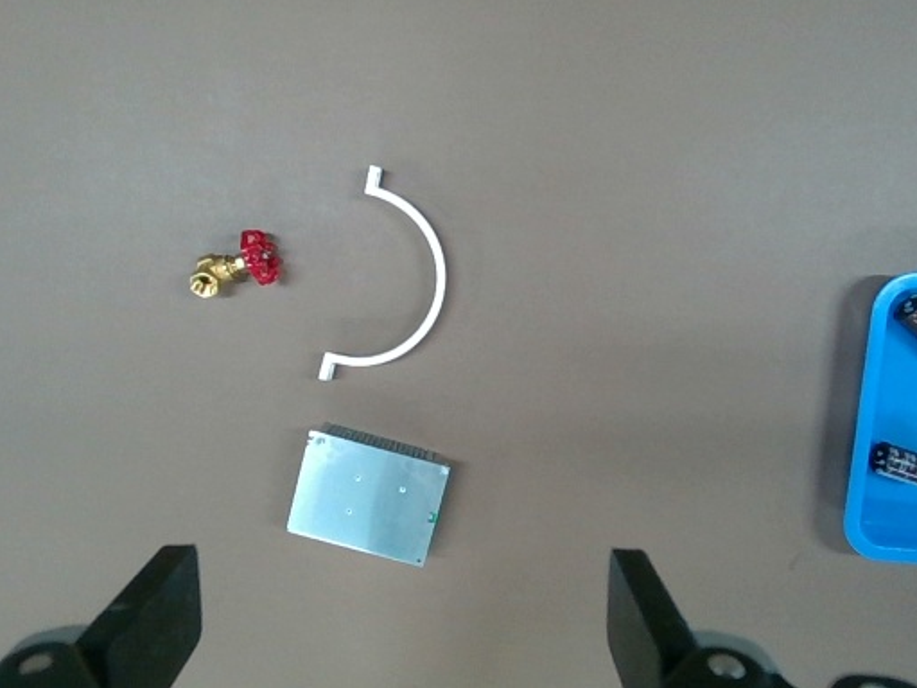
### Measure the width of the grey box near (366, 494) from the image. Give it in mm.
130 mm

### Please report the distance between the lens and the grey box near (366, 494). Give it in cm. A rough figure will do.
63 cm

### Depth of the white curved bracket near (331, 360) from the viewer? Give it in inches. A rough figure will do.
25 in

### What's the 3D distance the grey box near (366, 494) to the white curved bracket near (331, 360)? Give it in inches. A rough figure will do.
5 in

